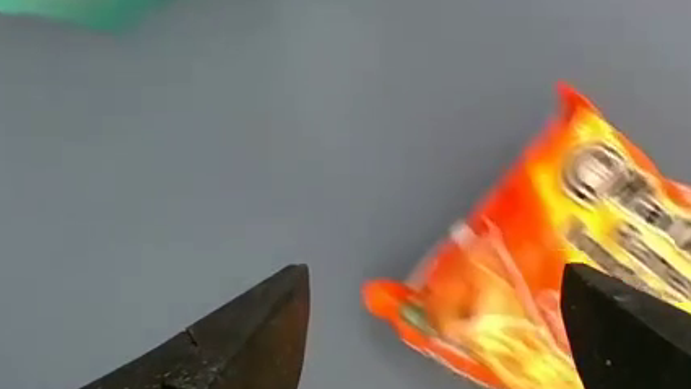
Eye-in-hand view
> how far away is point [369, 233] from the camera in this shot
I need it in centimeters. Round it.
around 23 cm
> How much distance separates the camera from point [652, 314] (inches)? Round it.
around 3 in
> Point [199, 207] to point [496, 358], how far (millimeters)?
around 149 mm
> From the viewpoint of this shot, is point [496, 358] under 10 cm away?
no
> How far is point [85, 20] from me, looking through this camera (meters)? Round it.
around 0.25 m
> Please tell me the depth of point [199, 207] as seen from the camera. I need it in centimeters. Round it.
around 25 cm
